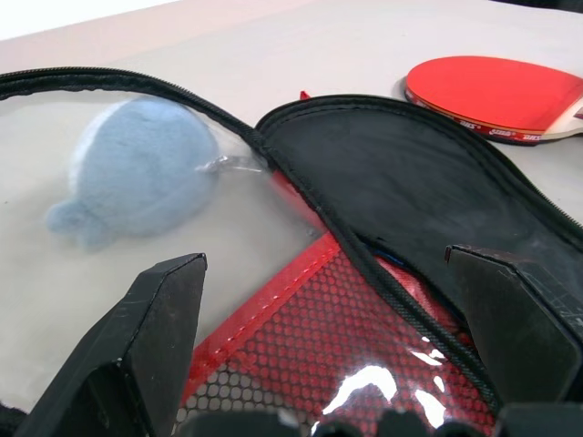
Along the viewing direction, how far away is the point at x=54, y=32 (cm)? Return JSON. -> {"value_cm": 44.1}
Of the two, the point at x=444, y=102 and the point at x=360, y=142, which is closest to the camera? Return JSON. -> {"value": "point at x=360, y=142"}
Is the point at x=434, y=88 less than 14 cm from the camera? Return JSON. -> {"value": false}
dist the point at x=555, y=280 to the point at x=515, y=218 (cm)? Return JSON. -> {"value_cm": 15.6}
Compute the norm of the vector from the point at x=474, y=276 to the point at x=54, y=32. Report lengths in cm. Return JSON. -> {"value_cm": 55.0}
